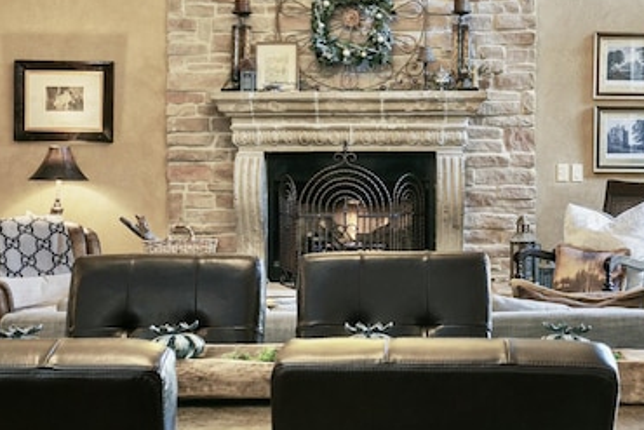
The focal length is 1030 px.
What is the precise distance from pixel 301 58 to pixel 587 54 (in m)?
1.87

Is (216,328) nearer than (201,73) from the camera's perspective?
Yes

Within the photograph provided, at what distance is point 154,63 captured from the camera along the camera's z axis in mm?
6789

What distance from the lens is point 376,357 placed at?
1.26 meters

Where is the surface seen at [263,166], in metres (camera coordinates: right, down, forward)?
(-0.37, -0.31, 6.58)

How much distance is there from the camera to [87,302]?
8.50ft

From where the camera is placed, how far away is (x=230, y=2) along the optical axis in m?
6.69

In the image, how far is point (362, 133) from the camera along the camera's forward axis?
6.47m

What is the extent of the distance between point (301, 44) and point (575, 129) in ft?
6.14

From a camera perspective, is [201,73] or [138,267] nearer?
[138,267]

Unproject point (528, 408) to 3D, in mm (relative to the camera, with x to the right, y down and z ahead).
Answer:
(252, 236, 1252)

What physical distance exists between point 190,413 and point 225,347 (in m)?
0.44

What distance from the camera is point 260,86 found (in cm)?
662

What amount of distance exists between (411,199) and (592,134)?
4.13 feet

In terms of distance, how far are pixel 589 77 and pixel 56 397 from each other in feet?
19.0

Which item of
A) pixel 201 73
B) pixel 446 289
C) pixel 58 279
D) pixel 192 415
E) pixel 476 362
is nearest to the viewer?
pixel 476 362

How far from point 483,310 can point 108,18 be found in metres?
4.84

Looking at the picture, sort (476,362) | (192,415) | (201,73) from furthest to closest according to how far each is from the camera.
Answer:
(201,73) > (192,415) > (476,362)

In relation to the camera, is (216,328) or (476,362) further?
(216,328)

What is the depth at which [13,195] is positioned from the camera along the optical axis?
6.91 metres

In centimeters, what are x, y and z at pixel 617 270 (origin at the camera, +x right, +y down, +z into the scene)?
(135, 26, 462)

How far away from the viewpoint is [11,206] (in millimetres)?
6908

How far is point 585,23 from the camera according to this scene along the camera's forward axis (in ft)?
21.5
